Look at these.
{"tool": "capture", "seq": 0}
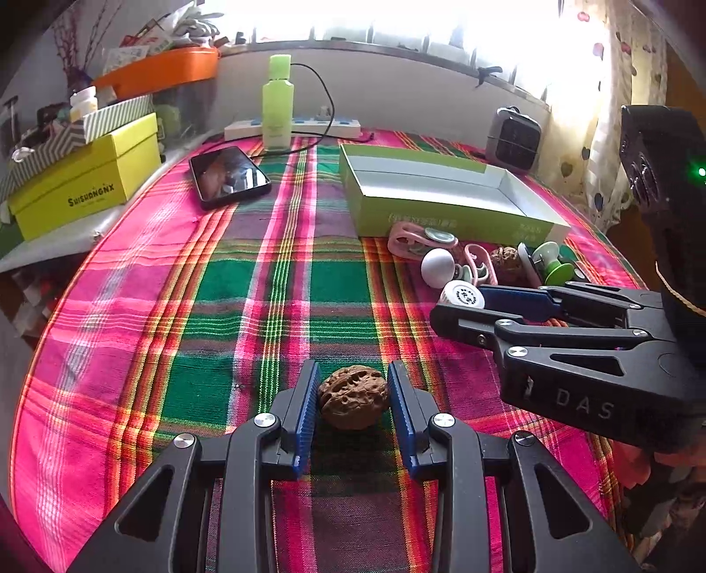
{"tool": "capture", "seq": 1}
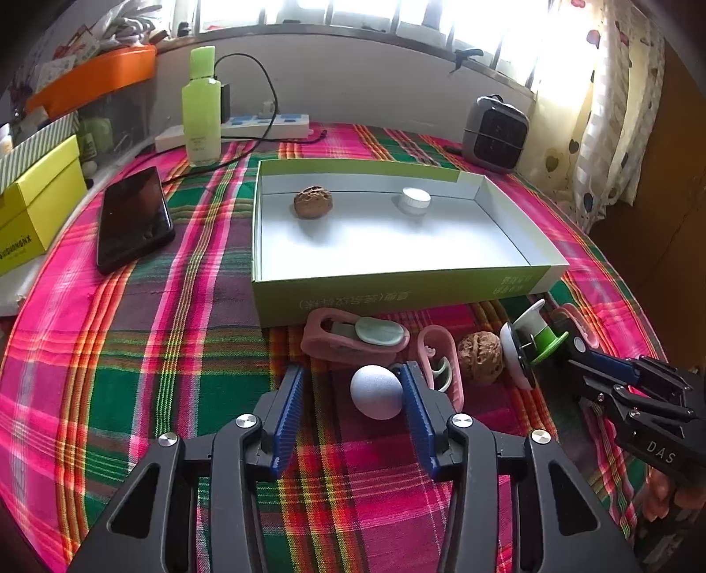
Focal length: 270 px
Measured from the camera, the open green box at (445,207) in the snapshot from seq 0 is 7.6in away.
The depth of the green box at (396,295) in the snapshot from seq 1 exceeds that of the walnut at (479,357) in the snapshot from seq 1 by 1.0in.
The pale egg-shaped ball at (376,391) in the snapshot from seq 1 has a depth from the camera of 4.2in.
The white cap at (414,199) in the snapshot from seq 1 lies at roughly 8.7in from the camera.
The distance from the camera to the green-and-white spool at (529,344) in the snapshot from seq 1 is 5.2in.
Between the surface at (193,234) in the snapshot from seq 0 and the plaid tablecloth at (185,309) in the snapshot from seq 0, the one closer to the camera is the plaid tablecloth at (185,309) in the snapshot from seq 0.
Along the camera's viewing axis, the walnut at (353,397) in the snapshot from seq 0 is 4.0in out.
